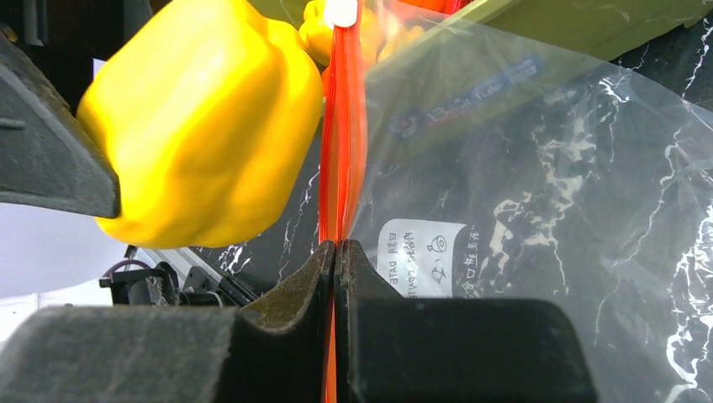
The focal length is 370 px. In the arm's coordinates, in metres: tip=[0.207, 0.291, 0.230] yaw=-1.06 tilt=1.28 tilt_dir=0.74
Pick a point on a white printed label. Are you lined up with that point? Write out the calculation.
White printed label: at (417, 241)
Where the gripper would land if lowered straight down: (492, 288)
Gap right in the picture ~ -0.067 m
Gap up in the picture ~ 0.052 m
Picture right, in the arm's axes = (cos(yaw), sin(yaw)) = (cos(-1.06), sin(-1.06)) = (0.489, -0.872)
Picture up, in the arm's axes = (-sin(yaw), cos(yaw)) = (0.872, 0.489)
Move = gap right * picture right + gap up * picture up = -0.067 * (0.489, -0.872) + 0.052 * (0.872, 0.489) = (0.013, 0.084) m
Target = tip + move = (0.207, 0.291) + (0.013, 0.084) = (0.220, 0.375) m
Distance to move = sqrt(0.013**2 + 0.084**2) = 0.085 m
Lined up (within 0.02 m)? 0.085 >= 0.02, so no
